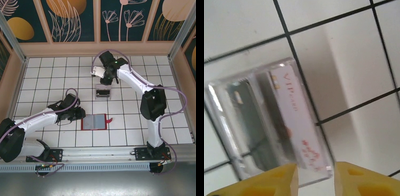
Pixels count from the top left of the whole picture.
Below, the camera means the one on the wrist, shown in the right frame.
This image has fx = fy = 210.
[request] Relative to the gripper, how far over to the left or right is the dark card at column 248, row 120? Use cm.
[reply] Left 5.8 centimeters
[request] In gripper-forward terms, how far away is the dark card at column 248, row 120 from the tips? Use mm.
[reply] 86 millimeters
